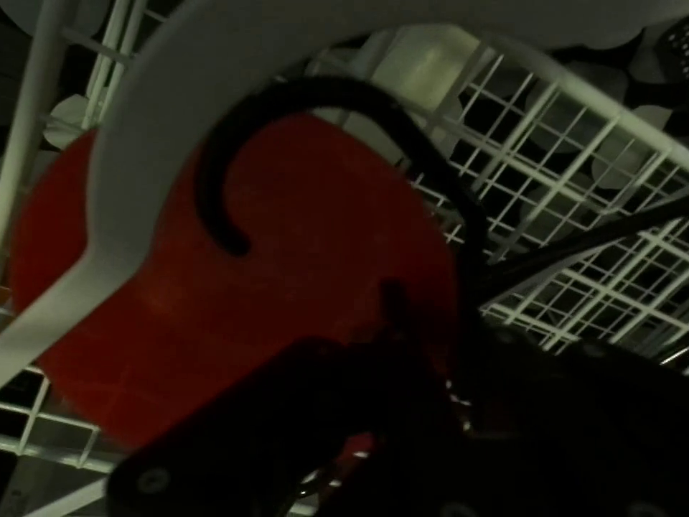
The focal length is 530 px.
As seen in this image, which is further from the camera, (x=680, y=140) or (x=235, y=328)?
(x=680, y=140)

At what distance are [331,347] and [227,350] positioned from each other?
4.1cm

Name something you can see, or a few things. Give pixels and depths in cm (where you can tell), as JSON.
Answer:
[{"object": "bowl", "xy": [304, 230], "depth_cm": 13.7}, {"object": "black hanger", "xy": [334, 89]}, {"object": "white hanger", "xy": [125, 179]}]

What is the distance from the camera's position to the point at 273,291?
0.14 metres

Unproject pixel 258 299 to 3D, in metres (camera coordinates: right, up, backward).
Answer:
(-0.024, -0.011, -0.145)

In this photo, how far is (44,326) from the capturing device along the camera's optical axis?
0.13 metres

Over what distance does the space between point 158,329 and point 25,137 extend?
0.246 feet

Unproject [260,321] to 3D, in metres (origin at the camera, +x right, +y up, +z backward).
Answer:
(-0.024, -0.018, -0.147)

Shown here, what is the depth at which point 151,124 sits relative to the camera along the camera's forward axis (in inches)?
3.96

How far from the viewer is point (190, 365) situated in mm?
150

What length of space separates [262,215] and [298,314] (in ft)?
0.10

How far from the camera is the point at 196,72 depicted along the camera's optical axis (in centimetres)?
9.6

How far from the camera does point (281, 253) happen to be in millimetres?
139

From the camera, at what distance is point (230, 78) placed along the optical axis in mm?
100

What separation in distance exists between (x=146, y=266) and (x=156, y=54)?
0.203 ft

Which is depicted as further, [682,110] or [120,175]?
[682,110]

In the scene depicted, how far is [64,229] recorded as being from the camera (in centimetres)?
12.9

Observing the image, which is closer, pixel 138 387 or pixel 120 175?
pixel 120 175
